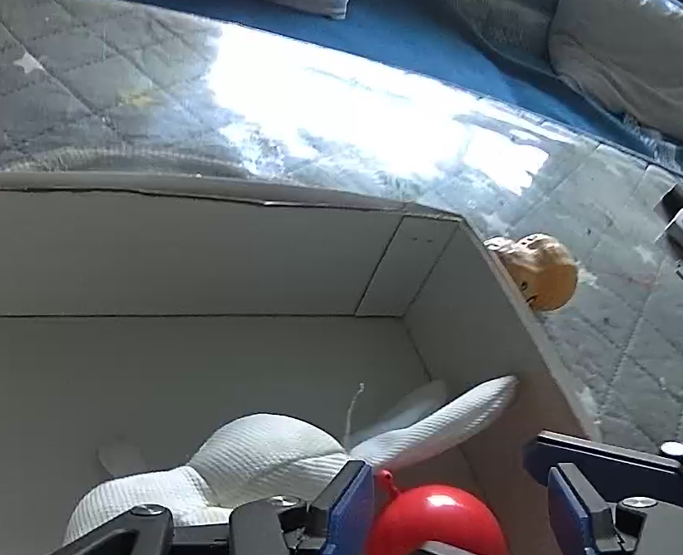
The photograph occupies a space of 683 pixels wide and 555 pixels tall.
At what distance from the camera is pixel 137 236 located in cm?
23.1

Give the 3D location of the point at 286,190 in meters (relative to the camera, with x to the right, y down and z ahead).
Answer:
(-0.023, -0.035, 0.246)

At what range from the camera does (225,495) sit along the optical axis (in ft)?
0.570

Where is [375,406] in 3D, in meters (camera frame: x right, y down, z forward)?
(0.014, 0.058, 0.274)

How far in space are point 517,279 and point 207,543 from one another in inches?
10.19

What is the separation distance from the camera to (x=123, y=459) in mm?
215

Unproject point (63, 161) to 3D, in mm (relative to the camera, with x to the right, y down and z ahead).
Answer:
(-153, -64, 307)

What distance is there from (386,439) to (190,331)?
0.100 metres

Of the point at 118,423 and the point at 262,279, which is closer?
the point at 118,423

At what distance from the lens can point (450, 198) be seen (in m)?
0.411

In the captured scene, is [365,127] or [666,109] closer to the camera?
[365,127]

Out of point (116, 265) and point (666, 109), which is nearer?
point (116, 265)

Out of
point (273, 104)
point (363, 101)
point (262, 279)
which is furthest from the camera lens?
point (363, 101)

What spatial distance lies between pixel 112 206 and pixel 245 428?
0.310ft

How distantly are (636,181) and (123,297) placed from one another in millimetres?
512

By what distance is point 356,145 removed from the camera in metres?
0.416

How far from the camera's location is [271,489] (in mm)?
175

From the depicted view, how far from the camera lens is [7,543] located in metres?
0.176

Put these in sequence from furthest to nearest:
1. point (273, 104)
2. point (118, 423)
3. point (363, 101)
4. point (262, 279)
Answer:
point (363, 101), point (273, 104), point (262, 279), point (118, 423)

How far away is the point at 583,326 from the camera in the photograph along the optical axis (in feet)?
1.211

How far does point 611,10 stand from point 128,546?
1.977 metres

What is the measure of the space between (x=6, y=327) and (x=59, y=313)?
2.5cm

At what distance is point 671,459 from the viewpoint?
16.2 cm
